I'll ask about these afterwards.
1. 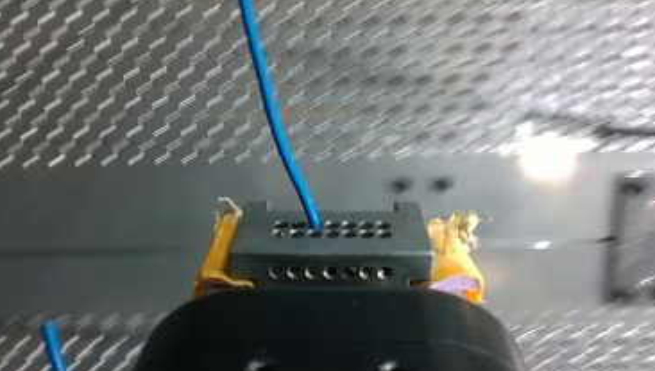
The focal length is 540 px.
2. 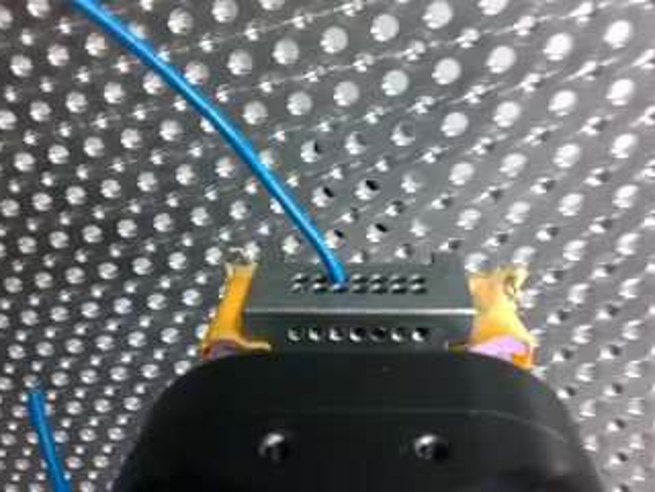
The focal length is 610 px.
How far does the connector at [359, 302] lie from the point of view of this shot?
Looks like 109 mm.
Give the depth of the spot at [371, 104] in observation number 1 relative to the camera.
The camera is 417 mm from the spot at [371, 104] in observation number 1.
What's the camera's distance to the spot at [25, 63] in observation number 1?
427 mm or so.
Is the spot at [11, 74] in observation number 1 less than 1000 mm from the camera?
yes
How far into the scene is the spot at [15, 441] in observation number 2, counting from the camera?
It's 383 mm away.
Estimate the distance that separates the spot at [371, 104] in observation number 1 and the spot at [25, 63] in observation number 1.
It comes to 270 mm.
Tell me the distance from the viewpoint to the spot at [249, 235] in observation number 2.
The depth is 282 mm.
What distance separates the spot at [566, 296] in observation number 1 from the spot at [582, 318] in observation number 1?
Approximately 23 mm.
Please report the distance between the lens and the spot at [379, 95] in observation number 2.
Approximately 243 mm.
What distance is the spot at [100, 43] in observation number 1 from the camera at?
I'd say 422 mm.
